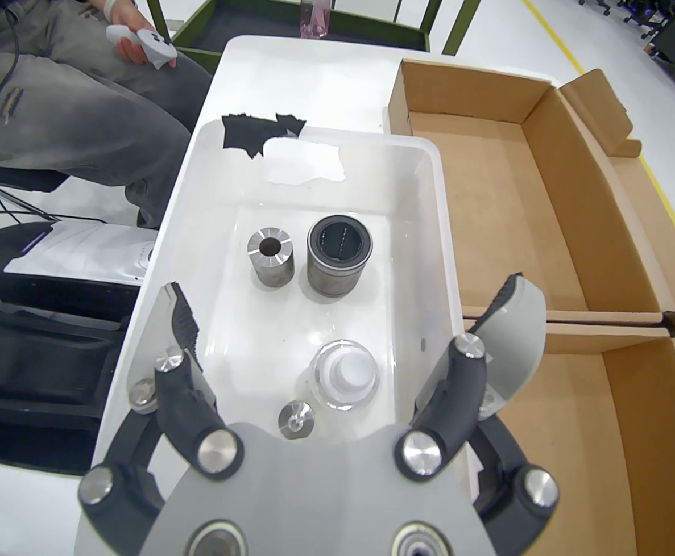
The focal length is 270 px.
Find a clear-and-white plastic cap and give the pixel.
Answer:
(344,374)

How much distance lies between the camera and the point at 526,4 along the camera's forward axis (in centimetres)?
211.1

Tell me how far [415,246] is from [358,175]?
0.291 feet

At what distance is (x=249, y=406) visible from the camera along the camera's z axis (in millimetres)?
231

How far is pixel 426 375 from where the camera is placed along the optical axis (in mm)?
199

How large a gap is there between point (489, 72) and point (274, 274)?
0.371 m

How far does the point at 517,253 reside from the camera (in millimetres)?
305

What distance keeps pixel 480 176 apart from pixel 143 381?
0.392m

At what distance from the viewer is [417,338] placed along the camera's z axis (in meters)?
0.221

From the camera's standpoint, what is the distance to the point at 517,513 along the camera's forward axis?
6.2 cm

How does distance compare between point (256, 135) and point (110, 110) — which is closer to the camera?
point (256, 135)

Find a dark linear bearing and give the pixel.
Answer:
(337, 254)

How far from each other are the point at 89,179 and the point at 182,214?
0.479 metres

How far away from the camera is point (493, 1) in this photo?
2012 millimetres

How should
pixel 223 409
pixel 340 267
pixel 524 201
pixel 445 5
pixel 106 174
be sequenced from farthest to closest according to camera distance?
pixel 445 5 > pixel 106 174 > pixel 524 201 > pixel 223 409 > pixel 340 267

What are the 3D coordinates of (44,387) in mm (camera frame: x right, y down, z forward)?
(-545, 205, 464)

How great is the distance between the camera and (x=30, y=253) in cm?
48.4

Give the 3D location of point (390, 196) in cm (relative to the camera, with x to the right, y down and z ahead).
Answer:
(5.4, -8.5, 28.2)

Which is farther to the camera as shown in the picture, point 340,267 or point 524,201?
point 524,201
